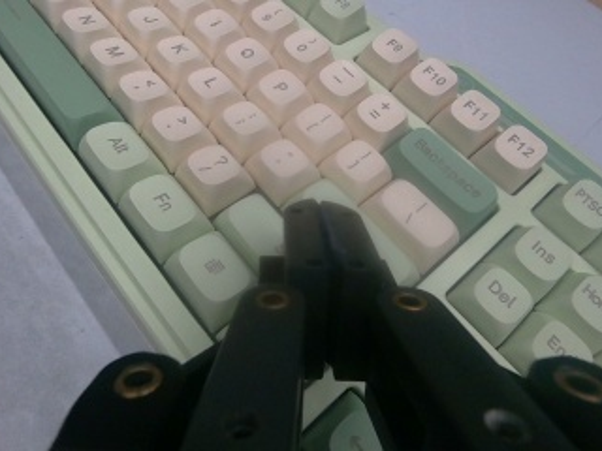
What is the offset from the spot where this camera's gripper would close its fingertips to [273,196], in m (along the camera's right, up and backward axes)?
(-0.011, 0.012, -0.007)

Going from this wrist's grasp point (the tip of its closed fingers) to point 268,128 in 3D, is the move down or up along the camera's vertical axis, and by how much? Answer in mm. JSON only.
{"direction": "up", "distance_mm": 34}

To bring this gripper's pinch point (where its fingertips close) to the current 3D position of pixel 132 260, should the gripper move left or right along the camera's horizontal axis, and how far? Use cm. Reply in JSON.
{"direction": "left", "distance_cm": 4.7}

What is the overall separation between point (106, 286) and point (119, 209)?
0.025 meters

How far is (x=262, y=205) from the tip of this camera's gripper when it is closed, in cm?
1.6

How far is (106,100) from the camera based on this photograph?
0.122 metres

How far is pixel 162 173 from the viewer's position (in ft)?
0.377

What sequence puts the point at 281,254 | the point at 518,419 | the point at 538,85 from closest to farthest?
the point at 518,419
the point at 281,254
the point at 538,85

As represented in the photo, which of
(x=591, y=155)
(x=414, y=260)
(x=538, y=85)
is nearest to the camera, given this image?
(x=414, y=260)

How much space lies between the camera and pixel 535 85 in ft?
0.743

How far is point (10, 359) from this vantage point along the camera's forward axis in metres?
0.104

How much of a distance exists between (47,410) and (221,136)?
0.089 m

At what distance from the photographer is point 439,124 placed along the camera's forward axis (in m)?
0.142

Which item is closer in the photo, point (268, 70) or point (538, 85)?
point (268, 70)

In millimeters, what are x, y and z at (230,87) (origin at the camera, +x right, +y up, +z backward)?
(-23, 45, -132)

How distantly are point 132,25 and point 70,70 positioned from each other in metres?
0.029

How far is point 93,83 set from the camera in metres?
0.125

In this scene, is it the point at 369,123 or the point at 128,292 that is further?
the point at 369,123

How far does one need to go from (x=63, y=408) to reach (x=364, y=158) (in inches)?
4.31

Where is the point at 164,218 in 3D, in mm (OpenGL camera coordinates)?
(-36, 2, -104)

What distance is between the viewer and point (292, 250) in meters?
0.080

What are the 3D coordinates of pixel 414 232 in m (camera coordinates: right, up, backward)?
(0.032, -0.002, -0.117)

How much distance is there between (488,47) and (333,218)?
202 millimetres

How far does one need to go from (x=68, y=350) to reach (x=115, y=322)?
0.014m

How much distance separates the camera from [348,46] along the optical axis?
0.158 m

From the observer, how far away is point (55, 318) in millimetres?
112

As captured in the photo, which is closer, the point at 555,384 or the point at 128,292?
the point at 555,384
